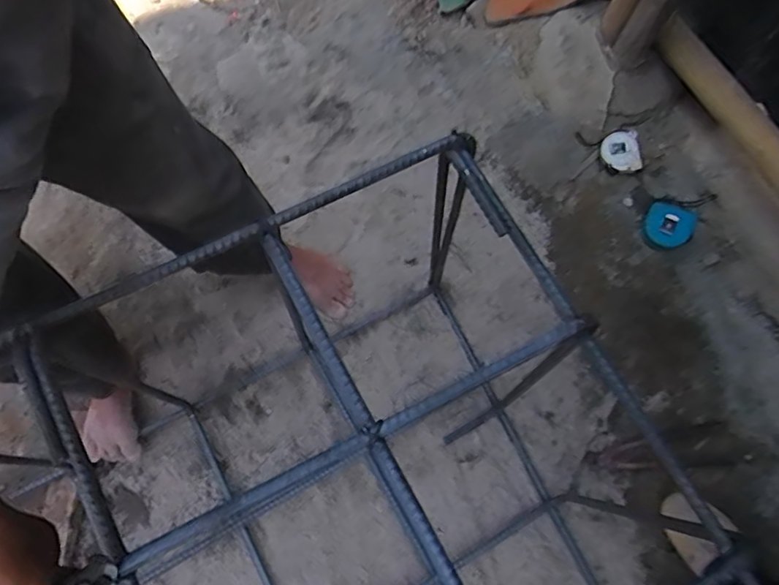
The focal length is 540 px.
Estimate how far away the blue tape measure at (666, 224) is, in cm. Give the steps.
Endpoints: (641, 224), (696, 224)
Real size ≈ 9.4 cm
Size in the image = 696 − 641 = 55 px
Distance = focal length × real size ÷ size in the image = 540 × 9.4 ÷ 55 = 92.3 cm
